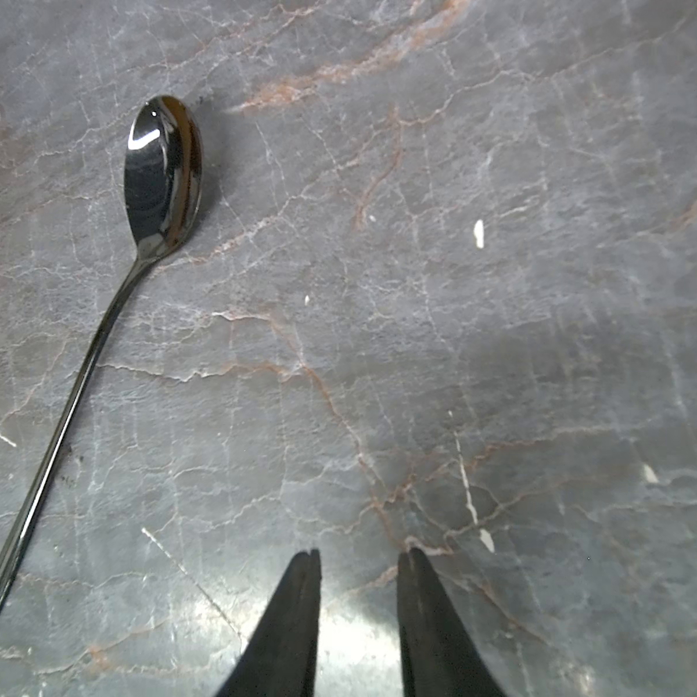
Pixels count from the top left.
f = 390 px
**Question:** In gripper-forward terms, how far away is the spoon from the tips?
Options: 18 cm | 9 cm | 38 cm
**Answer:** 9 cm

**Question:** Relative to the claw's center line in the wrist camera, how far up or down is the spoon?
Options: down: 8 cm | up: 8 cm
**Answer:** up: 8 cm

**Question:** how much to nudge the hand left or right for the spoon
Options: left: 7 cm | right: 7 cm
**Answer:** left: 7 cm

